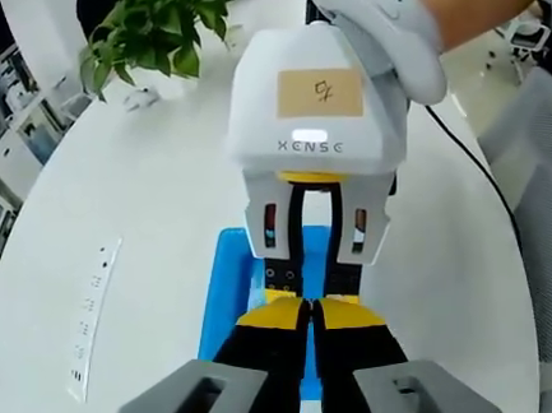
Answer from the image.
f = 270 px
What depth would a depth sensor at the camera report for the spot at (133, 70)?
=> Approximately 20.3 inches.
Find out if the spot at (111, 77) is farther than 90 inches from the camera
=> No.
So how far is the spot at (111, 77) from the spot at (167, 324)?
=> About 46.0 inches.
Please tell me the depth of the spot at (451, 139) as seen from the camera.
=> About 13.4 inches.
Could you figure out which of the spot at (148, 202) and the spot at (428, 182) is farther away?
=> The spot at (148, 202) is the more distant one.
